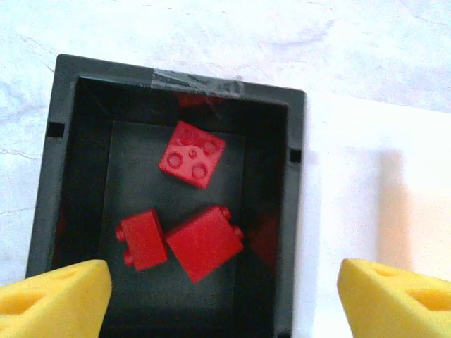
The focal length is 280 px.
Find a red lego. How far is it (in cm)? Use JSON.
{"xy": [204, 242], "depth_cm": 17.0}
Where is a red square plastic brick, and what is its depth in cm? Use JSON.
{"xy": [141, 232], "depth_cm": 16.4}
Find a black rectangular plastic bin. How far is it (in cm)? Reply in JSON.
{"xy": [115, 113], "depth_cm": 17.4}
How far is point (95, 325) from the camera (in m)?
0.084
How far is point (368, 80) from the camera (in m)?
0.240
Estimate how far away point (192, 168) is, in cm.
16.7
